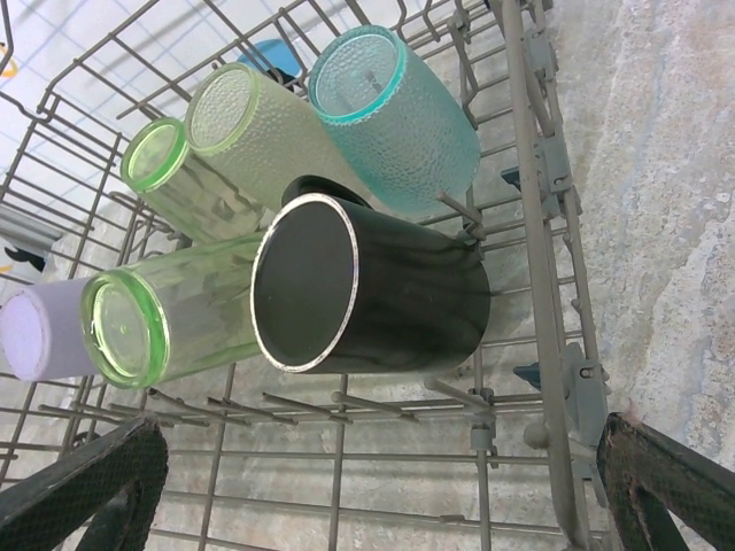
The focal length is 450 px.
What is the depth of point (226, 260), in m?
0.26
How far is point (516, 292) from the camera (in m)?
0.28
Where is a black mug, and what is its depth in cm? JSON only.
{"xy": [361, 289], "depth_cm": 17.4}
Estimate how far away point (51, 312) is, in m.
0.28
